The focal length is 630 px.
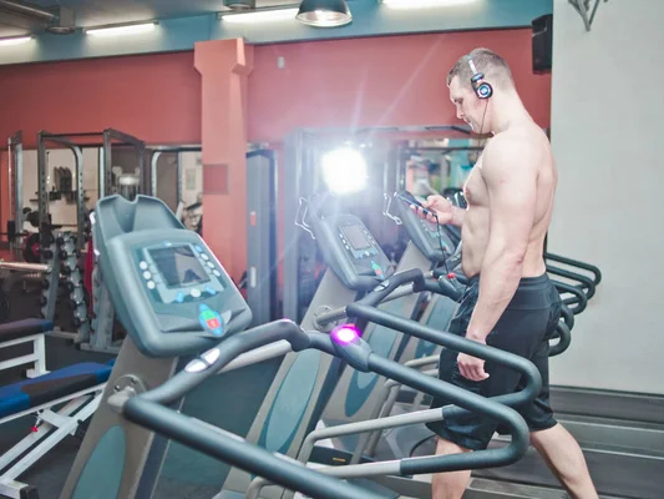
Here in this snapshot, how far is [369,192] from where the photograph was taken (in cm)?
728

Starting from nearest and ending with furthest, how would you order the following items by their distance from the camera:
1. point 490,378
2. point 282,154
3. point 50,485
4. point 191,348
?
point 191,348 → point 490,378 → point 50,485 → point 282,154

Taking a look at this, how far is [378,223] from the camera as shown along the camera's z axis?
284 inches

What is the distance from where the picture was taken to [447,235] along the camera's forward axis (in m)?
3.67

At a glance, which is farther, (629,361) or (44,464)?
(629,361)

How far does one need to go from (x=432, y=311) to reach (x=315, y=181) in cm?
351

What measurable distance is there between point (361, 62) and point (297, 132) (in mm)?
1520

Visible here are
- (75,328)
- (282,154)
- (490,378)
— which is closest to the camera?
(490,378)

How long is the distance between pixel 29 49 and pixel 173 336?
8240 mm

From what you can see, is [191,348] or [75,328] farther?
[75,328]

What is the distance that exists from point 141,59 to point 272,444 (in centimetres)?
641

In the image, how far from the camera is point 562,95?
3.84m

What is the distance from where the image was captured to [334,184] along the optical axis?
7.18m

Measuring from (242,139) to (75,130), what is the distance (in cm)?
246

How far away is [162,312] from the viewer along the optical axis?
3.87ft

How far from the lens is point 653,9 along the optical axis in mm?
3658

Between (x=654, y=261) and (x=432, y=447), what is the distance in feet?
6.02

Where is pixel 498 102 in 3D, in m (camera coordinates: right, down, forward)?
(0.51, -0.45, 1.92)

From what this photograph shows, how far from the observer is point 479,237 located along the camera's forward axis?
6.41 ft

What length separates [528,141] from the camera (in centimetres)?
179

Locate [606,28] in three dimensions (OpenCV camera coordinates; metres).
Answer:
(1.65, -1.33, 3.74)

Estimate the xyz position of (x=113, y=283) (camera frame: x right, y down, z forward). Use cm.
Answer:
(-41, 6, 118)

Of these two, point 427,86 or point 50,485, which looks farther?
point 427,86
